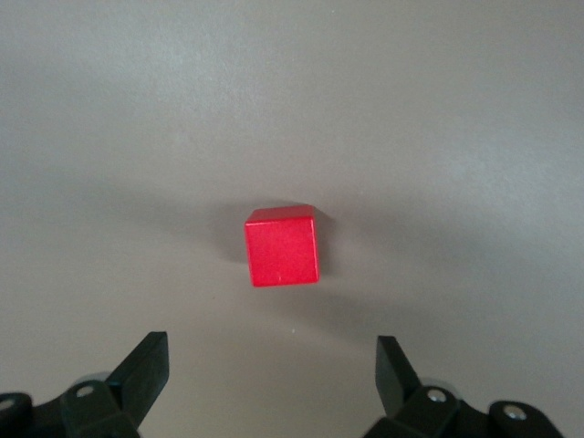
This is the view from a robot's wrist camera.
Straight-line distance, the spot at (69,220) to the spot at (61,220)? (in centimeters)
Around 0.7 cm
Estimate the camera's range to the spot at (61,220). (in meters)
Around 0.300 m
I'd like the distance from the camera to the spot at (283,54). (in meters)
Around 0.266 m
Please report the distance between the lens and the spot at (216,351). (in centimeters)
Around 32.1 cm
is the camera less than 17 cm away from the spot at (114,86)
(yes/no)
No
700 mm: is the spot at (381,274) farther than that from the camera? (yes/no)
No
